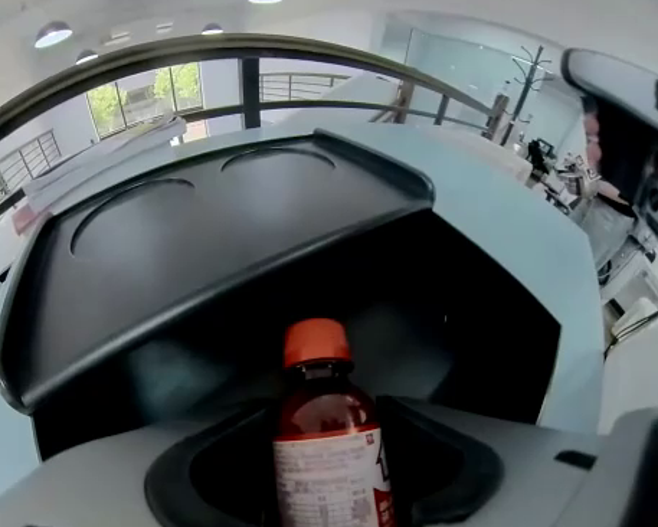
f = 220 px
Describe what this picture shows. A wide-angle view from a gripper shows a bottle with a label in front of a black tray-like object on a pale surface, with railings, windows and ceiling lights in the background of a bright indoor space.
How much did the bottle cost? The photo can't show that.
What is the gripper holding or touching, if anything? A bottle with a red-orange cap is between the gripper's black fingers.
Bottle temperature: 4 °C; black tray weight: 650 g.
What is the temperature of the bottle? 4 °C
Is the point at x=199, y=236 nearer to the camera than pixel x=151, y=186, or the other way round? the point at x=199, y=236
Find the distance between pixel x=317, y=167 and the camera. approximately 0.158 m
